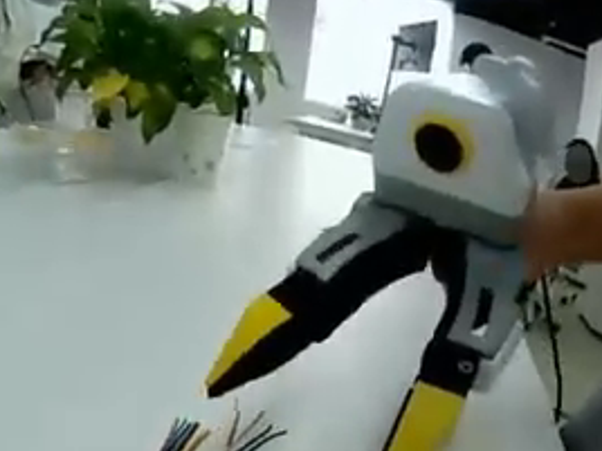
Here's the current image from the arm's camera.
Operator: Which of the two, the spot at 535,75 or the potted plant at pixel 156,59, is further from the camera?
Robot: The potted plant at pixel 156,59.
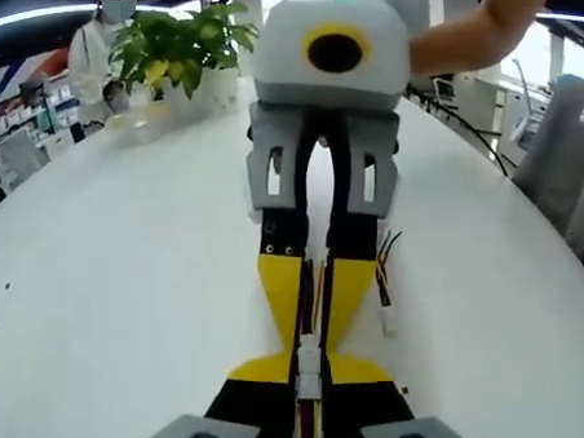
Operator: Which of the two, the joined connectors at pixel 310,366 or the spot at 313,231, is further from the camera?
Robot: The spot at 313,231.
